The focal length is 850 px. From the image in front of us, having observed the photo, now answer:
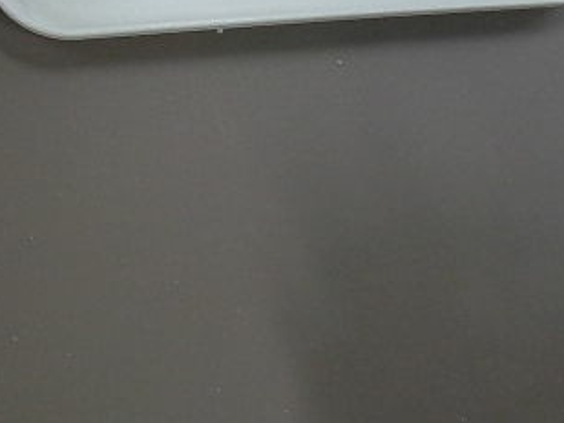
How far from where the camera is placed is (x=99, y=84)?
0.348 metres

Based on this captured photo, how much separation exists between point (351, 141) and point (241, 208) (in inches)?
2.43

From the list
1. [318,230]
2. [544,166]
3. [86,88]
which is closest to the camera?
[86,88]

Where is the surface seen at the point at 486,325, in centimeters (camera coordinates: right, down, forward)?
(9.2, 5.1, 39.5)

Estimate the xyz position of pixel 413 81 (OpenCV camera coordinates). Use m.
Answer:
(0.061, -0.061, 0.401)

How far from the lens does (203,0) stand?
369 millimetres

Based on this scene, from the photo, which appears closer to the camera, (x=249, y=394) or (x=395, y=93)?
(x=249, y=394)

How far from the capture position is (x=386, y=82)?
39.6cm

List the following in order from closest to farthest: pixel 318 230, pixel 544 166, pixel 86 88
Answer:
pixel 86 88
pixel 318 230
pixel 544 166

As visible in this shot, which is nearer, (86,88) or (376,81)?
(86,88)

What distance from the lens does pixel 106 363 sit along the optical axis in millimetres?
333

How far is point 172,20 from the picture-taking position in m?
0.362

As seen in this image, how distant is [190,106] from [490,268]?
0.516 feet

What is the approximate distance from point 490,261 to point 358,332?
75 mm

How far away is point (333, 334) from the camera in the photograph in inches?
14.51

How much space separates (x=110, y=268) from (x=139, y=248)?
14mm

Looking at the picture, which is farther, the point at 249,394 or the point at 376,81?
the point at 376,81

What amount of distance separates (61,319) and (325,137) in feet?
0.459

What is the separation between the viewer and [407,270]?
38.6cm

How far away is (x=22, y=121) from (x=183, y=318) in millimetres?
103

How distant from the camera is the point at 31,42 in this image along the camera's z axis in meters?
0.341

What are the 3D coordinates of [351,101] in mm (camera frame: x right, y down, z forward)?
(32, -50, 388)

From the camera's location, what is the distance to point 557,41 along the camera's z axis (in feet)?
1.424
